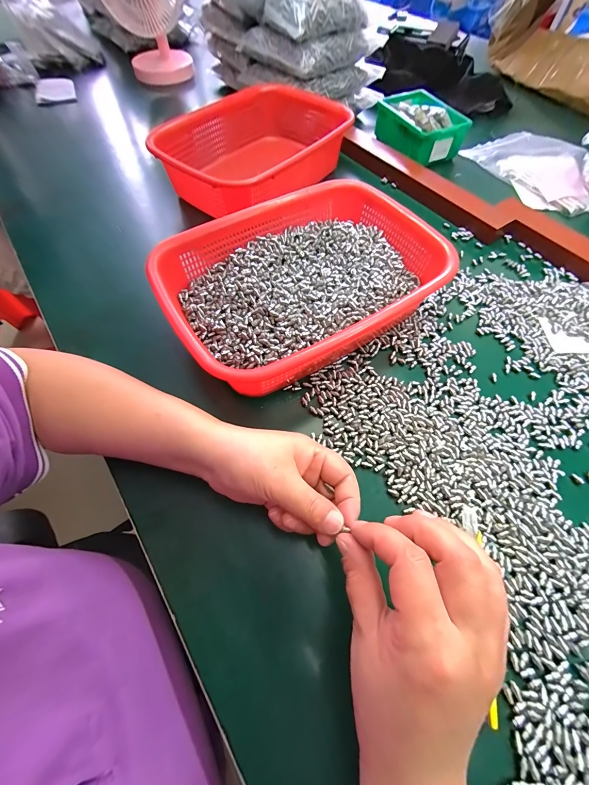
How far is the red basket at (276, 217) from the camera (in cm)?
33.7
